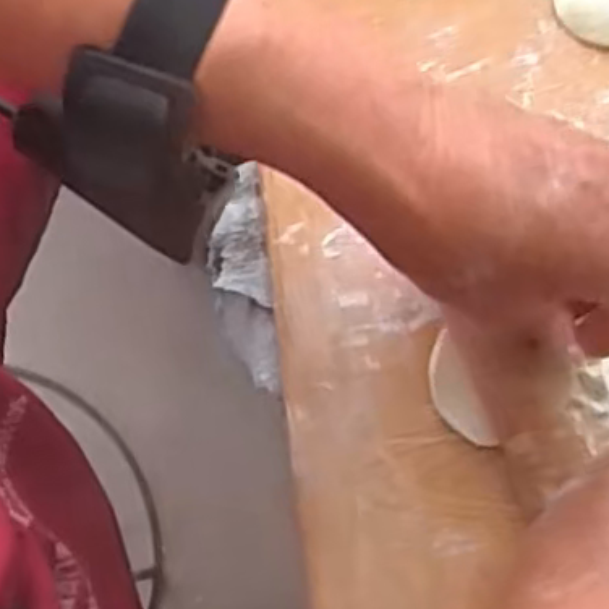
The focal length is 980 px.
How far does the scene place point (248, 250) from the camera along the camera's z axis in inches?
17.02

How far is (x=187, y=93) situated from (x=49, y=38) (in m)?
0.038

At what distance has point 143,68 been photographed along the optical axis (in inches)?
9.99

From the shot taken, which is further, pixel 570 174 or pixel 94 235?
pixel 94 235

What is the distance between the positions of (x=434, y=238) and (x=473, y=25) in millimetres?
173

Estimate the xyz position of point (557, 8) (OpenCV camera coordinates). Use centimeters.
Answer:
(10.5, -12.3, 41.9)

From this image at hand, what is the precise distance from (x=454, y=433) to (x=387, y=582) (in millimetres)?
62

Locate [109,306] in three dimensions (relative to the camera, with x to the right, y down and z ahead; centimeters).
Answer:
(-18.1, 0.2, 89.6)

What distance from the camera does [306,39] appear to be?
10.46 inches

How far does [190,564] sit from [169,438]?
11.5cm

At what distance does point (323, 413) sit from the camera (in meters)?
0.384

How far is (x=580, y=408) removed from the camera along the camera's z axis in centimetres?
39.3

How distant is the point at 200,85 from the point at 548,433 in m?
0.184

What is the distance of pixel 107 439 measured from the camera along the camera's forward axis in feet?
2.970

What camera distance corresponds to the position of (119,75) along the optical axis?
0.253m

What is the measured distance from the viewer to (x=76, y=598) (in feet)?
1.583

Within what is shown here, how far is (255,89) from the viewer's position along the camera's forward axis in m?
0.257

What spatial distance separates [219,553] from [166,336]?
7.94 inches

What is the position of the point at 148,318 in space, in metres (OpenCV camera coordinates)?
(-0.145, 0.012, 0.898)
